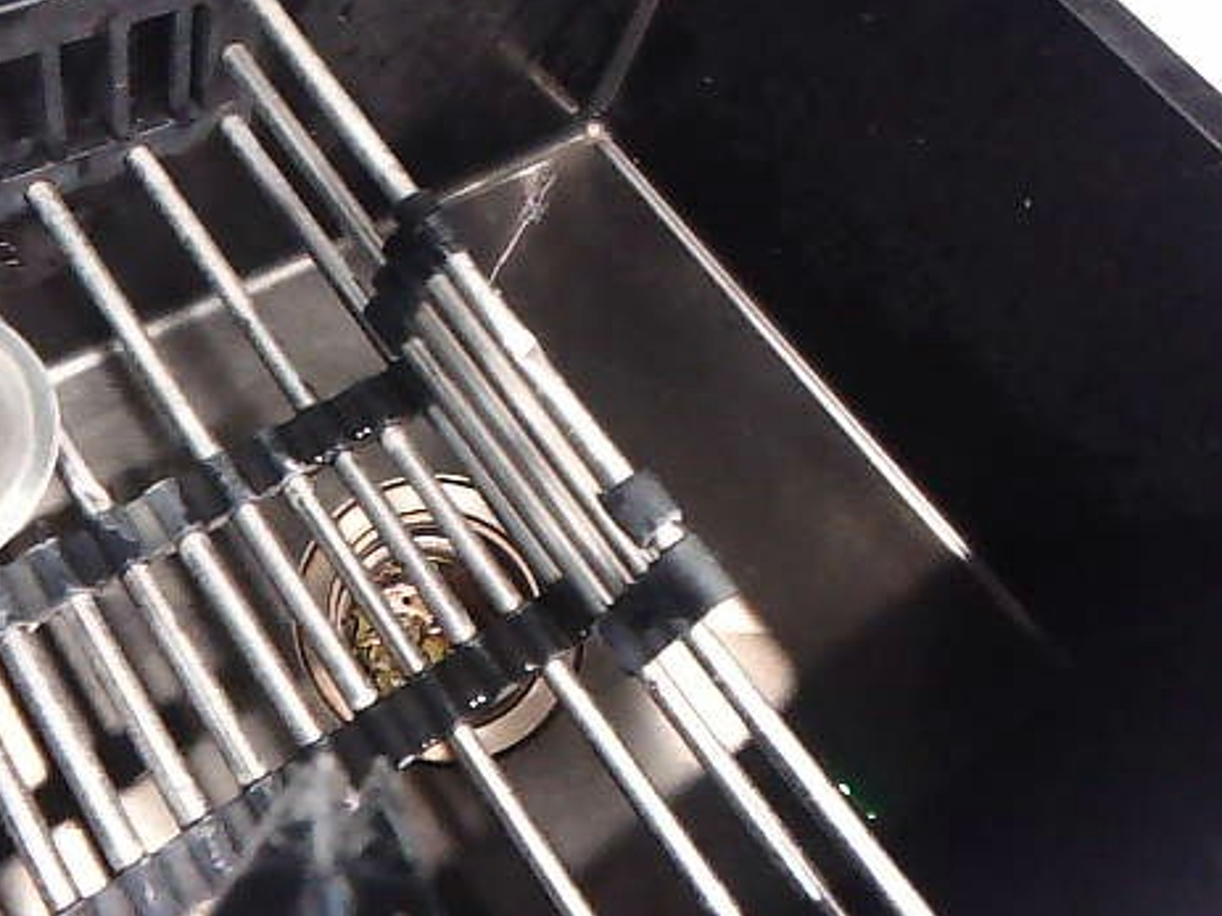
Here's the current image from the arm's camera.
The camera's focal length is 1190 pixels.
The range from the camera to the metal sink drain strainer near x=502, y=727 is 44.6 cm.
